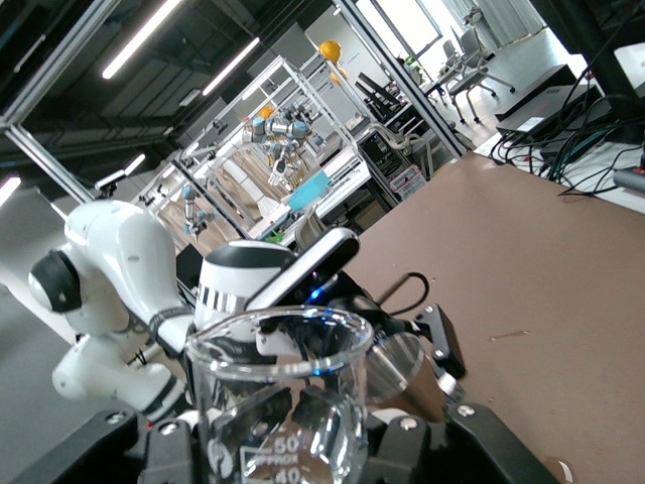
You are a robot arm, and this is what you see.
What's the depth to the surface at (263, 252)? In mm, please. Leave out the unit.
347

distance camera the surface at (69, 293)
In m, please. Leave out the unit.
0.623

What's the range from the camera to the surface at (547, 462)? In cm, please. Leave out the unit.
39.6

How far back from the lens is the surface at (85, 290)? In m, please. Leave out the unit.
0.659

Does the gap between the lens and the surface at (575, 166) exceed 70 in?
no

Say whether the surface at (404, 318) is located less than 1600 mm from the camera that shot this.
yes

